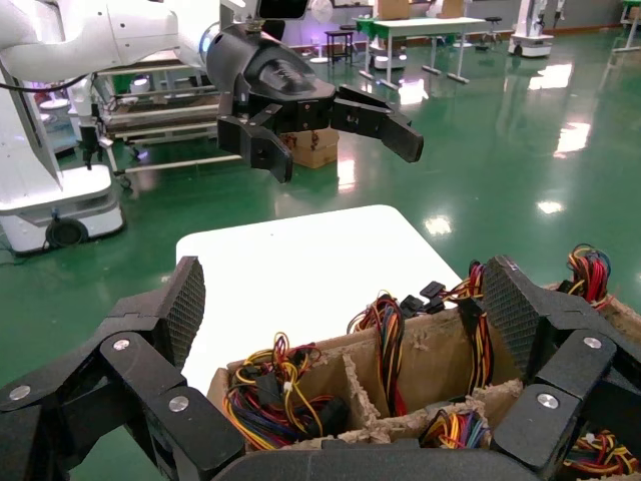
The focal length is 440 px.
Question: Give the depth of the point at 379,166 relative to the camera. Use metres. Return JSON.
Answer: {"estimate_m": 2.96}

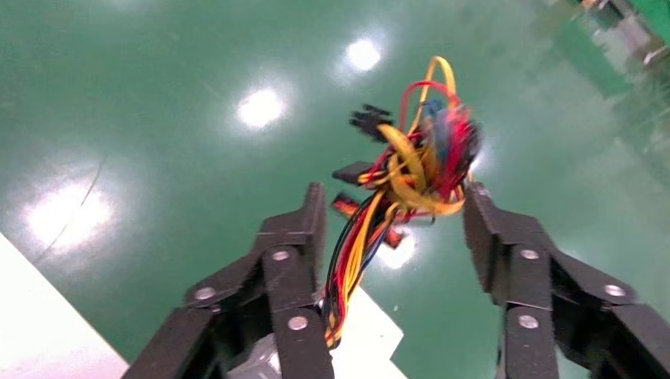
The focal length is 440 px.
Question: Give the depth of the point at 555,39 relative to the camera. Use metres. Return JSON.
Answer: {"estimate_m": 3.52}

